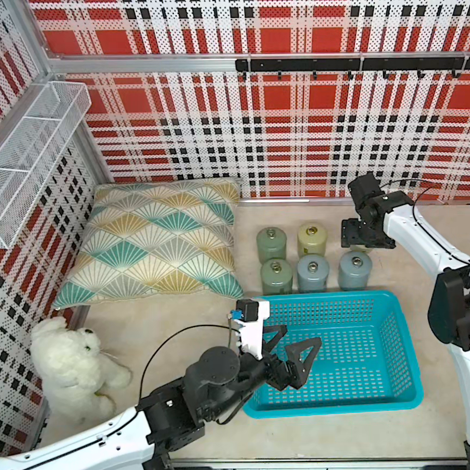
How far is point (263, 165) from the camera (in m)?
1.204
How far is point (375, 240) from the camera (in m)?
0.912
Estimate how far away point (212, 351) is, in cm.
55.5
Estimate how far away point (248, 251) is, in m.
1.125
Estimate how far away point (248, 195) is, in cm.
129.0
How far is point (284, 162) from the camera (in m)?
1.194
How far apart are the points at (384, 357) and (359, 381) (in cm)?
7.9
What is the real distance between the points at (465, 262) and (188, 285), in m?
0.596
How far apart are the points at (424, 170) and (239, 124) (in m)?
0.571
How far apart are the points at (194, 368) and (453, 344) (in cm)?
40.9
